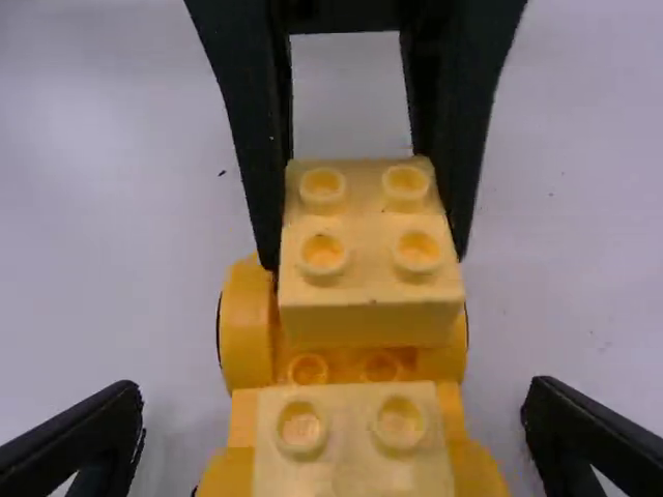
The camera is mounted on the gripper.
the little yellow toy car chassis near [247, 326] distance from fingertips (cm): 2.7
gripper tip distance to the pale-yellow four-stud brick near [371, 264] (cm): 4.1
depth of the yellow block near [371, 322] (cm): 7.2
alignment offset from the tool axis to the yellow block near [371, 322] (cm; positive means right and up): (0.6, 3.0)
